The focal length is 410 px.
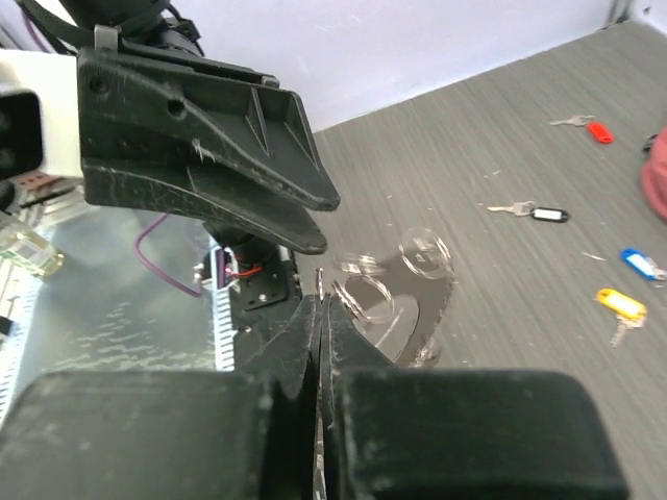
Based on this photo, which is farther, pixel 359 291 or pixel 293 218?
pixel 359 291

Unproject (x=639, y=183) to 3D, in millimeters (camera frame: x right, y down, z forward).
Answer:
(422, -96, 549)

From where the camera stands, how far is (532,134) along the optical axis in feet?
2.12

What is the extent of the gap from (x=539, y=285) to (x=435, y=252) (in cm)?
13.6

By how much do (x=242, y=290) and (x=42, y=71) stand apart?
17.60 inches

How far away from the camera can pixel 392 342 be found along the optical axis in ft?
1.68

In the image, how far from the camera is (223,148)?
6.77 inches

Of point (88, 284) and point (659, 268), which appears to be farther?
point (88, 284)

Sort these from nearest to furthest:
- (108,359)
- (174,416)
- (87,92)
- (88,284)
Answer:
(174,416), (87,92), (108,359), (88,284)

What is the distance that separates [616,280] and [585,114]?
0.31 meters

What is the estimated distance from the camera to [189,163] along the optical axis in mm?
206

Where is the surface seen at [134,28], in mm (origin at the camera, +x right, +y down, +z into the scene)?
(-118, -139, 248)

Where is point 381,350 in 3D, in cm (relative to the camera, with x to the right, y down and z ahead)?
(6.7, 11.9, 50.8)

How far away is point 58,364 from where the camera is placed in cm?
62.6

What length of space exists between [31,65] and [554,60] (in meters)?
0.82

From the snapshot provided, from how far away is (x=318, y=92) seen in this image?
783 mm

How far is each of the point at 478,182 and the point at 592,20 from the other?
1.565 feet

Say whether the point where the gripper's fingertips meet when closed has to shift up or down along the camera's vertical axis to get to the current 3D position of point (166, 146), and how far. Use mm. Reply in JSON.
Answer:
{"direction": "up", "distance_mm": 70}

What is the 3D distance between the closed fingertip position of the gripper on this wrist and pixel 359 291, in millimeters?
413

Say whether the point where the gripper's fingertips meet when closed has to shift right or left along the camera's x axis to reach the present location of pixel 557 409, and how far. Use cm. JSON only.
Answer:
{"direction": "right", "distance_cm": 2.1}

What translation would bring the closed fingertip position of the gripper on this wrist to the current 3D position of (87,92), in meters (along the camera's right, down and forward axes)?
(-0.099, -0.086, 0.020)

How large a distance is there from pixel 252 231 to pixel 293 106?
0.210 feet

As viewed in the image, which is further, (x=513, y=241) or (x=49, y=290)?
(x=49, y=290)

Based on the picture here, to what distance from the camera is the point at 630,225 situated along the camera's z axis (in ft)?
1.71

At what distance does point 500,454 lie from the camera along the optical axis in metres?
0.03

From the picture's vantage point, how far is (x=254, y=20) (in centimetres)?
66.5

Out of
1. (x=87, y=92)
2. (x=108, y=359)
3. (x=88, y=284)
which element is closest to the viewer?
(x=87, y=92)
